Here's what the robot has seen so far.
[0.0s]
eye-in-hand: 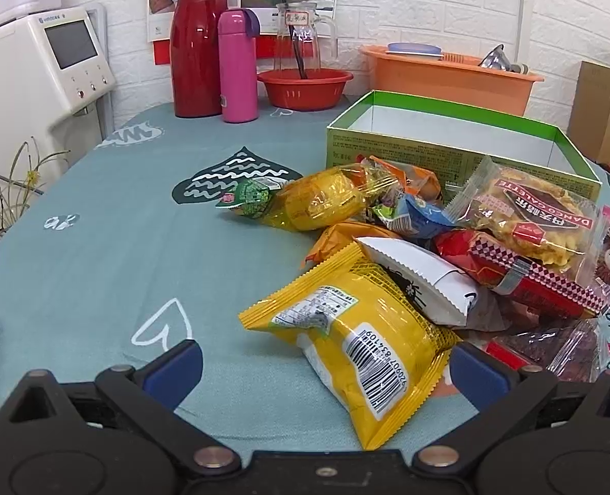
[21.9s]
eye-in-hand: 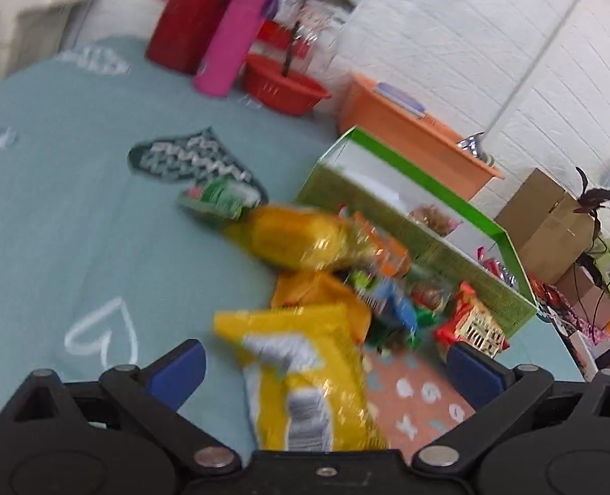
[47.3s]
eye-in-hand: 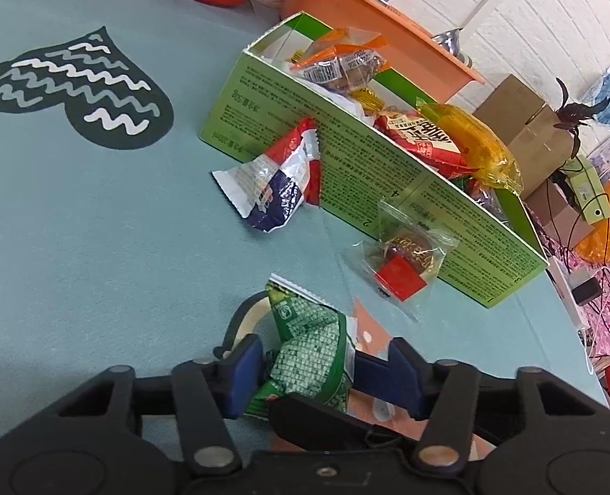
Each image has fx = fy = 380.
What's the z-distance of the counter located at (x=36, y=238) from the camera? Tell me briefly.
Close to 13.5cm.
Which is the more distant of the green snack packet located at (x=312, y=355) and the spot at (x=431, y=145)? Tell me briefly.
The spot at (x=431, y=145) is further away.
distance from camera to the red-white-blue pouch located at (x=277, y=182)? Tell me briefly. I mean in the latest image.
Looks like 20.0cm.
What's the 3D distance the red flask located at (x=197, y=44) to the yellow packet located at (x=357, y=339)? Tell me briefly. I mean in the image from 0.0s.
approx 61.9cm
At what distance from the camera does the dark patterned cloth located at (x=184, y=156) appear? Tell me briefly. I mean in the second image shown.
That's 36.9cm.
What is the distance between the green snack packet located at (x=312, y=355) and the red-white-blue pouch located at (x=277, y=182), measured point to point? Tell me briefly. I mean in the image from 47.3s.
Best guess: 9.9cm.
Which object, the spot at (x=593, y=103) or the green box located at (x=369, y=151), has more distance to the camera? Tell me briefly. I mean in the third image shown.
My answer is the spot at (x=593, y=103).
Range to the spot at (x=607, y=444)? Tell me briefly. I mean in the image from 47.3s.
I'd estimate 4.8cm.
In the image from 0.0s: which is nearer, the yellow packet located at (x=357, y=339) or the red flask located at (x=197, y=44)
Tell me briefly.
The yellow packet is the nearer one.
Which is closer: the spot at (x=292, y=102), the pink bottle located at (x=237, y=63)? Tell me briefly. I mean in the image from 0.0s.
The pink bottle located at (x=237, y=63), by the look of it.
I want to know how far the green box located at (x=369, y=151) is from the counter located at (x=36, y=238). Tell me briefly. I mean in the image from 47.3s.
Best guess: 18.4cm.
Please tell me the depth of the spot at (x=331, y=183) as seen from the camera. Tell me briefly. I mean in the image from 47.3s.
24.1cm from the camera.
